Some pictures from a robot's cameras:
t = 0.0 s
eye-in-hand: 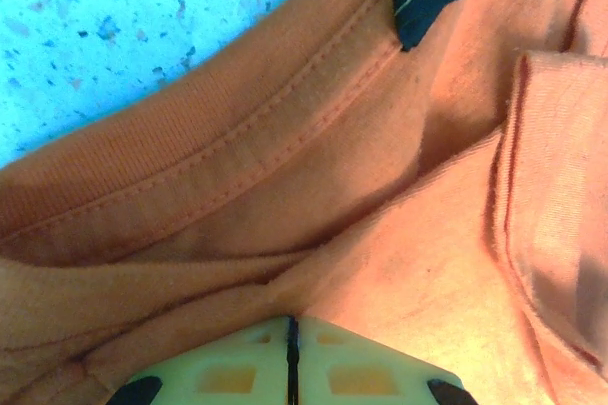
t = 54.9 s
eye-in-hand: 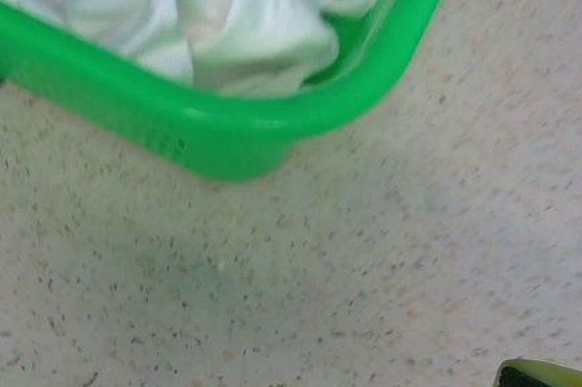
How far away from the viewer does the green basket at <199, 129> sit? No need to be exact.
17 cm
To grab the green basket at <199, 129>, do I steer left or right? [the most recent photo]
left
